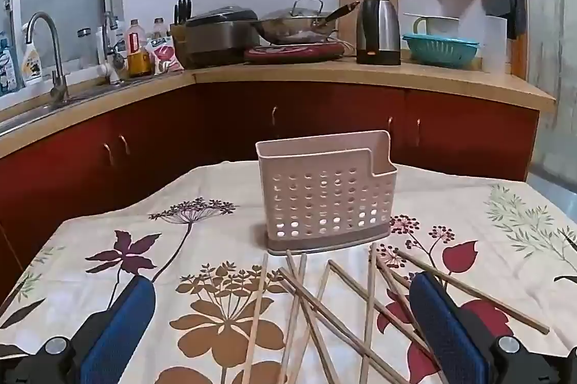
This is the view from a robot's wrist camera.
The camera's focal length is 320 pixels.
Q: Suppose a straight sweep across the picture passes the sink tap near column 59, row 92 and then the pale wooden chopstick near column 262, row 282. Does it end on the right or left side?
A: right
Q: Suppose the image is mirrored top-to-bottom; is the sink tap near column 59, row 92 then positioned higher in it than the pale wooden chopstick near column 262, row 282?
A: no
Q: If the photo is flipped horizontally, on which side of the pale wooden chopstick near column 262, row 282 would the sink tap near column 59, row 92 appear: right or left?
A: right
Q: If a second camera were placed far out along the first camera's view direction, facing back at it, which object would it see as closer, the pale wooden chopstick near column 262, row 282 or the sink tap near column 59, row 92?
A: the sink tap
